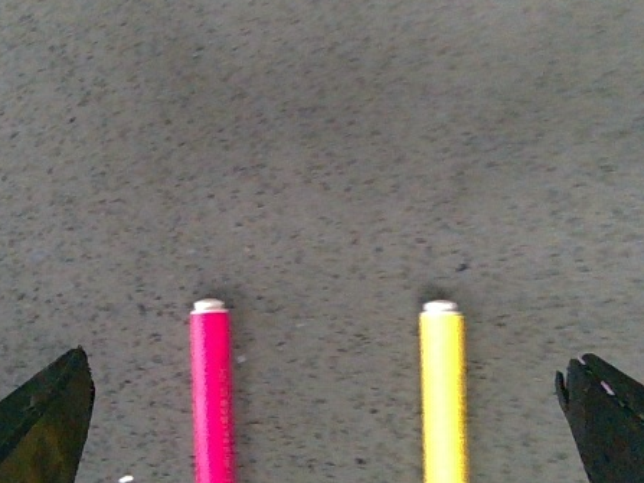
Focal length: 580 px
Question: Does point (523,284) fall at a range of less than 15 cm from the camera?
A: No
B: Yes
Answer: A: No

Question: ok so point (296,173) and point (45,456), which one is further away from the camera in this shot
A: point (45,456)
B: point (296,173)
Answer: B: point (296,173)

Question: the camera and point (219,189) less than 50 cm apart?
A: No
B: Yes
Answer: B: Yes

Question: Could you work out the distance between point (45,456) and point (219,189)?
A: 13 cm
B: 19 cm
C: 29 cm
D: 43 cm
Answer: B: 19 cm

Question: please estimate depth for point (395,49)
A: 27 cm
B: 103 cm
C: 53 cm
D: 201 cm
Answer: A: 27 cm

